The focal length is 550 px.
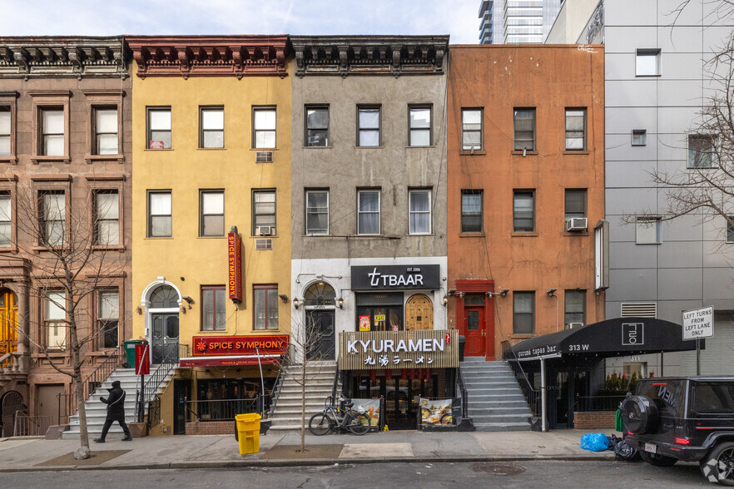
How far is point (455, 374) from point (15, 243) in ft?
52.6

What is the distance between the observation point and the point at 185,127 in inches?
793

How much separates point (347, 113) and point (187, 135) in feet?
19.4

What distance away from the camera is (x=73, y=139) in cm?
2009

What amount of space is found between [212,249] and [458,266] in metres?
8.88

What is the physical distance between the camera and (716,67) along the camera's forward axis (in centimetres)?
1894

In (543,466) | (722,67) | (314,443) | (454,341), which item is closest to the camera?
(543,466)

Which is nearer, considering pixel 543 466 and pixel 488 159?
pixel 543 466

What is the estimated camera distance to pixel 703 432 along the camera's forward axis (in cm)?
1023

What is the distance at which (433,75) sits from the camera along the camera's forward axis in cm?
2012

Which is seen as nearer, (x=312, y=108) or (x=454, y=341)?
(x=454, y=341)

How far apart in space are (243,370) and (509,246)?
34.1ft

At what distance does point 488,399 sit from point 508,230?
618cm

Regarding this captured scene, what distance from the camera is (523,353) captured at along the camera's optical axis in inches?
666

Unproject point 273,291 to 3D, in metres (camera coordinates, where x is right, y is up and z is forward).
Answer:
(-3.41, -1.71, 20.00)

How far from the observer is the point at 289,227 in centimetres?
1994

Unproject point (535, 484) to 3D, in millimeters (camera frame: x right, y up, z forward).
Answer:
(3273, -4663, 10672)

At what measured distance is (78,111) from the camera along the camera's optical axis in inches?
795

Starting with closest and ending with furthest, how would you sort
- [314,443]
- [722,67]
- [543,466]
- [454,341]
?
[543,466]
[314,443]
[454,341]
[722,67]

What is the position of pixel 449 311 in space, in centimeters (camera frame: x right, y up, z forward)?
(294, -238, 1950)

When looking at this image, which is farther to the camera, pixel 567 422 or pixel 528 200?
pixel 528 200

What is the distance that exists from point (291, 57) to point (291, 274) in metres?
8.01

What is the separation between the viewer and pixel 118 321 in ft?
64.5
